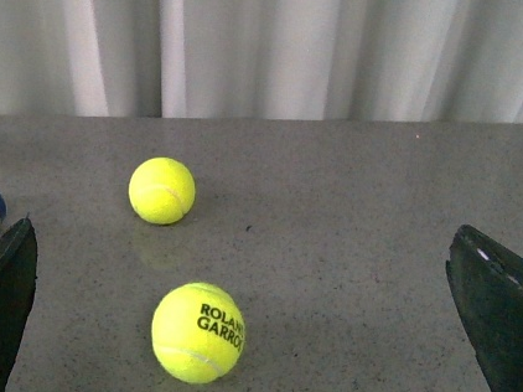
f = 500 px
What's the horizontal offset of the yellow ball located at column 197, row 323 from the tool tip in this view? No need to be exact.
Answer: Left: 6 millimeters
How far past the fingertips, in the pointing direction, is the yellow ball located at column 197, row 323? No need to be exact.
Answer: Around 146 millimeters
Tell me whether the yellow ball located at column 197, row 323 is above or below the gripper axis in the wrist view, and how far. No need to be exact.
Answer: Down: 213 millimeters
